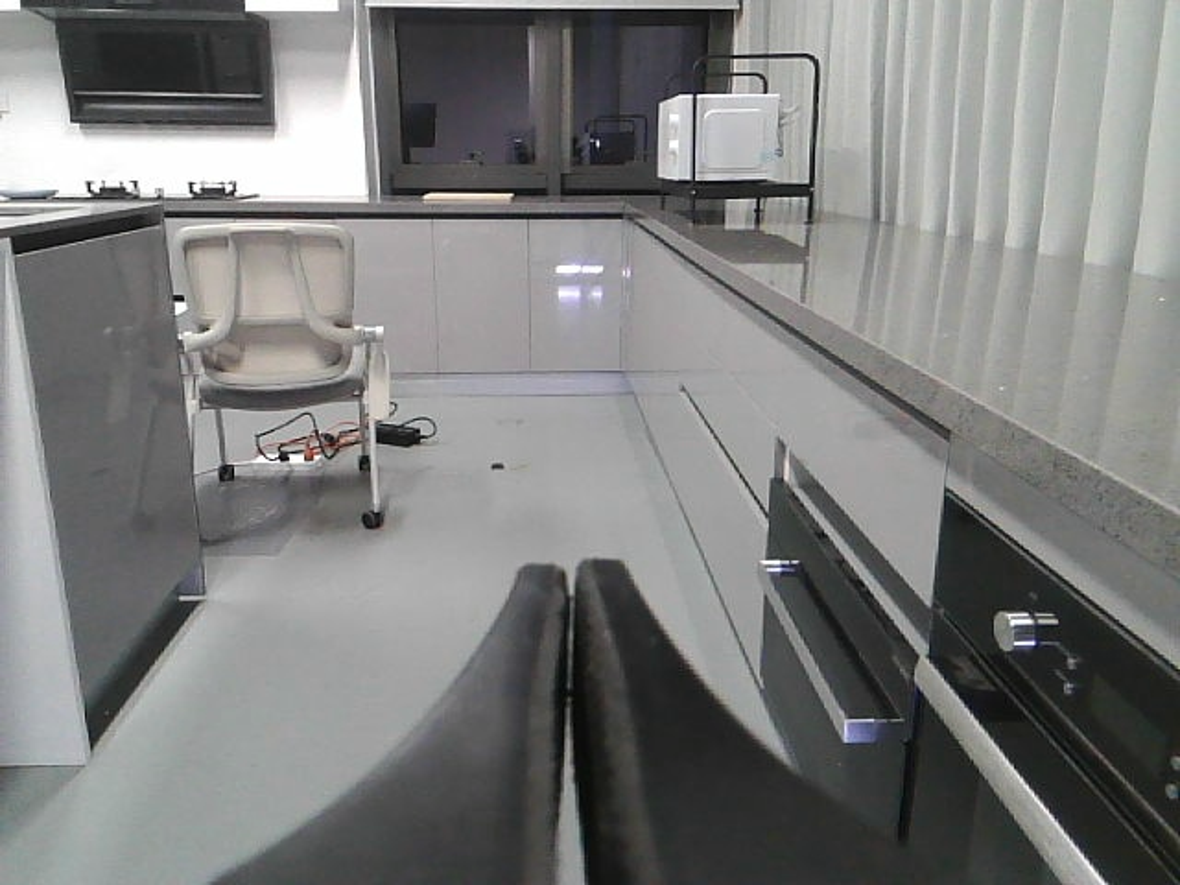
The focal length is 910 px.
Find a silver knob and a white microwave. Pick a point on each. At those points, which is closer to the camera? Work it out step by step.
Silver knob: pixel (1018, 631), depth: about 71.1 cm
White microwave: pixel (734, 128), depth: about 268.8 cm
Compare the depths: 71.1 < 268.8
Closer: silver knob
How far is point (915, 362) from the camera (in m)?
0.903
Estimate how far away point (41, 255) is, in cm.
147.5
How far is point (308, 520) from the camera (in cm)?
260.6
